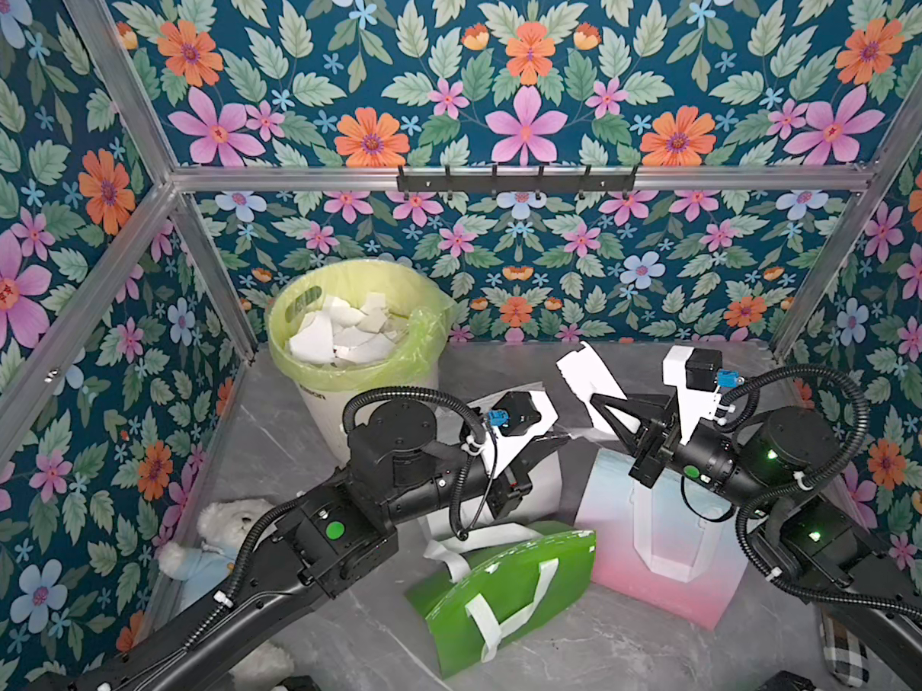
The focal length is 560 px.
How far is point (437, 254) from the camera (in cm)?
109.3
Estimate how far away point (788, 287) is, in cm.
115.3
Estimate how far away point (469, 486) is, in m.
0.521
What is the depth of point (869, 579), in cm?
47.8
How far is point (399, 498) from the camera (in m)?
0.504
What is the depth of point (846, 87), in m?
0.848
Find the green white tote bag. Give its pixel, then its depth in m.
(496, 587), 0.687 m
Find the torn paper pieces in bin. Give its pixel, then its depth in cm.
(367, 333), 90.7 cm
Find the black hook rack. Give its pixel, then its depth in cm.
(447, 183), 92.8 cm
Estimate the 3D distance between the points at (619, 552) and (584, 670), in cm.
18.3
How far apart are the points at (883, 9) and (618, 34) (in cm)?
36.5
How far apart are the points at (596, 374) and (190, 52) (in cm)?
75.9
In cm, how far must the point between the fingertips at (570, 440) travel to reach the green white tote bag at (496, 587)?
22.8
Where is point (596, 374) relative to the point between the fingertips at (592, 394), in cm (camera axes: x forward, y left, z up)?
-1.8, -0.1, 2.1
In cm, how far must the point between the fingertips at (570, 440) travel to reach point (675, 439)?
10.5
